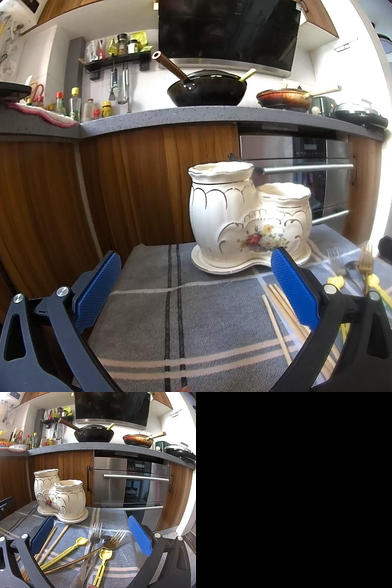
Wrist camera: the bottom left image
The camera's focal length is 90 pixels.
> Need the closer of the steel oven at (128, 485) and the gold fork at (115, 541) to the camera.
gold fork
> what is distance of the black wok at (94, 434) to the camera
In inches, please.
24.9
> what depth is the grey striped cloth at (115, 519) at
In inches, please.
11.3
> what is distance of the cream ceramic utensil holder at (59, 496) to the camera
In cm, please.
21.5
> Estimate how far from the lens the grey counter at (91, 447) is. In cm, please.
47.8
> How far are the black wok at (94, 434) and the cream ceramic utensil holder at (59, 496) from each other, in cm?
61.6
